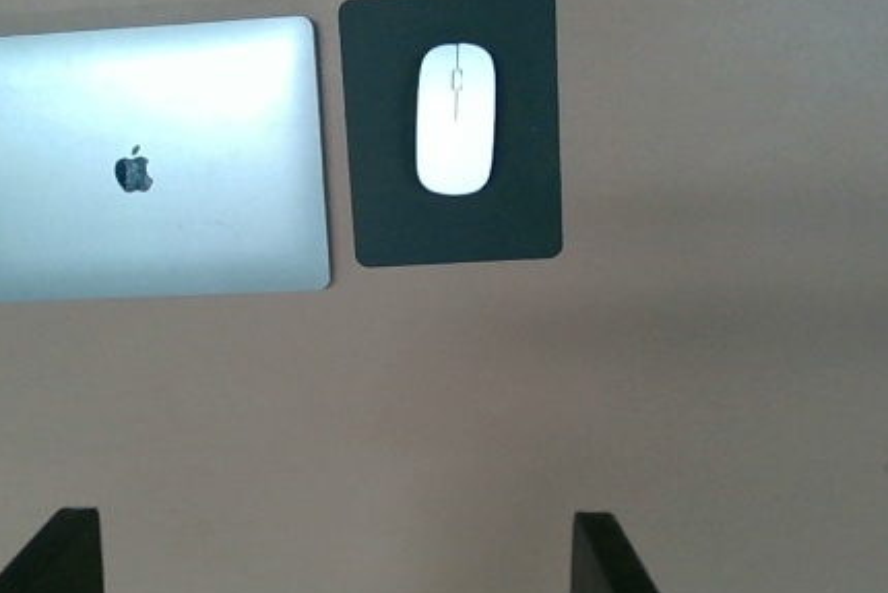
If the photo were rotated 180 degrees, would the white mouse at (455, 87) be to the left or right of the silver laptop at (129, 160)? Left
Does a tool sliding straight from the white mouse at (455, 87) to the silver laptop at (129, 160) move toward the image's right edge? No
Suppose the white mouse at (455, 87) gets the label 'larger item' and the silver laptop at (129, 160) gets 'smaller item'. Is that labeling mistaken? Yes
